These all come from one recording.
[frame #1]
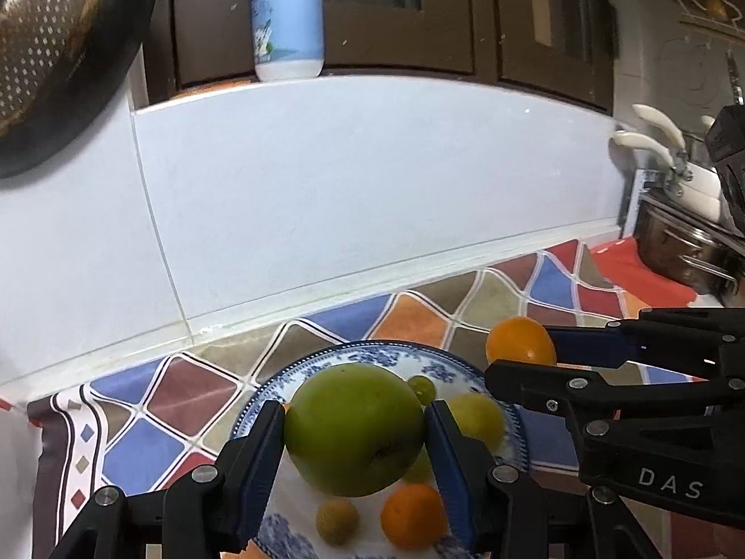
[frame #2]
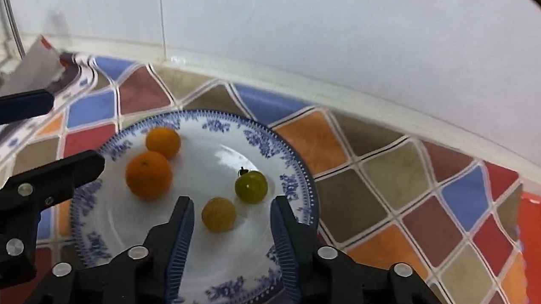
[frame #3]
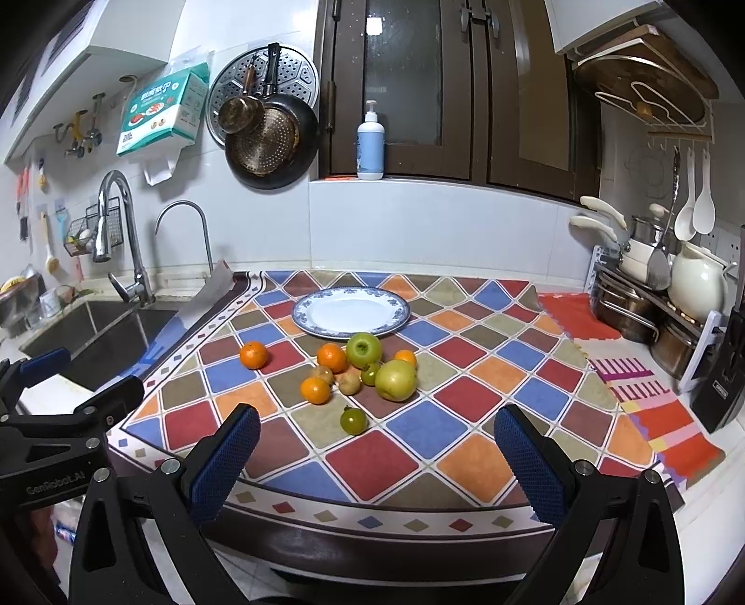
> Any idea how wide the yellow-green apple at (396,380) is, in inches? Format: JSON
{"result_in": 1.9}
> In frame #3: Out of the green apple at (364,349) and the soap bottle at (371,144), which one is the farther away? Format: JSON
{"result": "soap bottle"}
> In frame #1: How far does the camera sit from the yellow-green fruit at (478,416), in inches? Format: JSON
{"result_in": 8.3}
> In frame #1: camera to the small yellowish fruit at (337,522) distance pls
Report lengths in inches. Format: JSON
{"result_in": 7.1}
